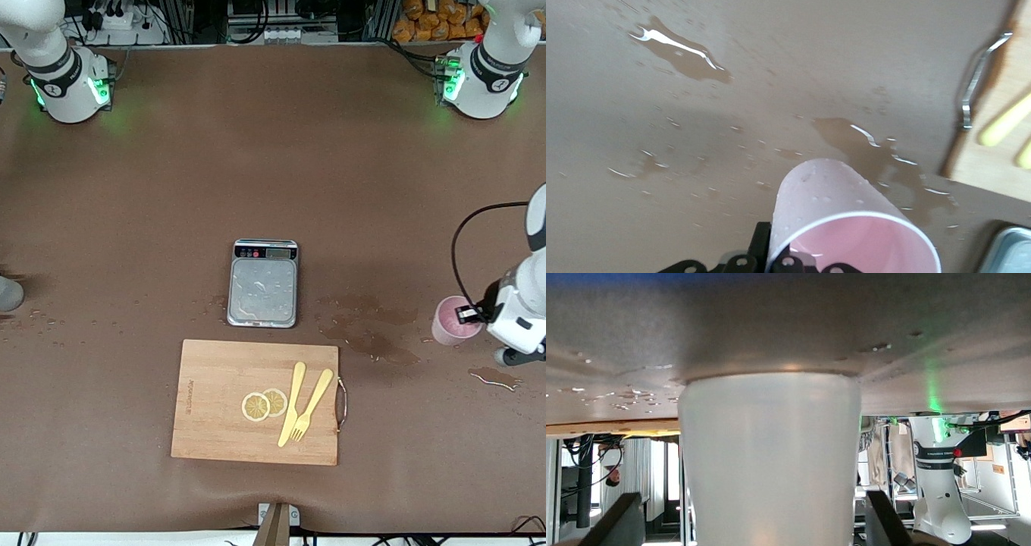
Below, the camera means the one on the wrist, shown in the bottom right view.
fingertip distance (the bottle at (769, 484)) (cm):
5.2
